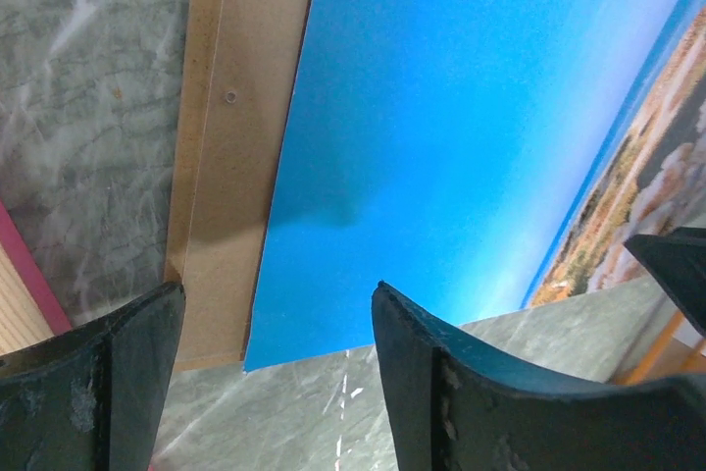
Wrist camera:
**How far do I need to slide sideways to line up with the brown backing board at [243, 31]?**
8 millimeters left.

**Please estimate how far the brown backing board at [243, 31] lies ahead of the gripper tips along its pointing axis.**
39 millimeters.

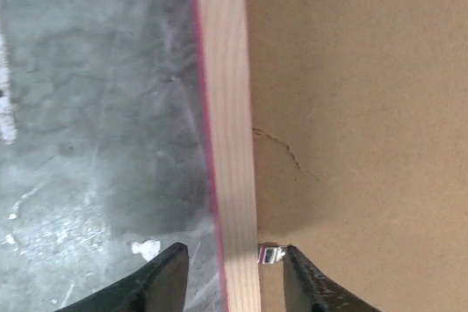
**How far do I need to slide sideways to line up with the brown backing board at [438, 98]?**
82 millimeters right.

**Please estimate how far the brown backing board at [438, 98] lies ahead of the gripper tips along its pointing axis.**
51 millimeters.

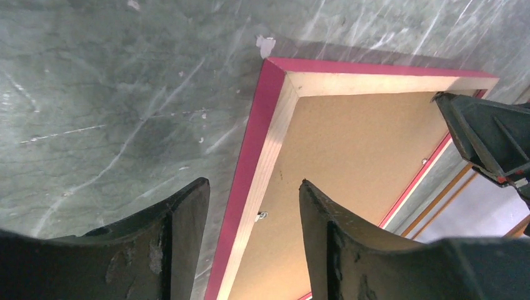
**How far do I need to slide sideways to line up with the brown backing board at [361, 137]?**
89 millimeters right.

**Please estimate how far the brown backing board at [361, 137] lies ahead of the gripper tips along its pointing axis.**
75 millimeters.

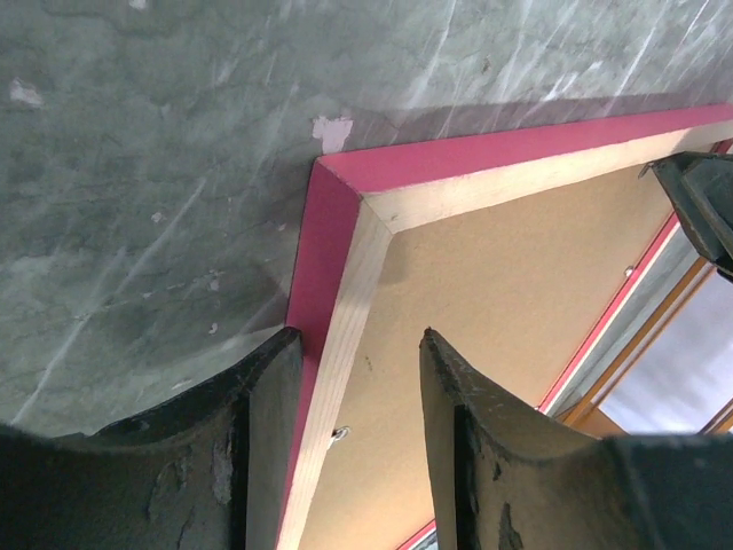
**How far do I need to slide sideways to line up with the brown backing board at [504, 275]?**
62 millimeters right.

**Please estimate how far the brown backing board at [504, 275] lies ahead of the gripper tips along its pointing axis.**
63 millimeters.

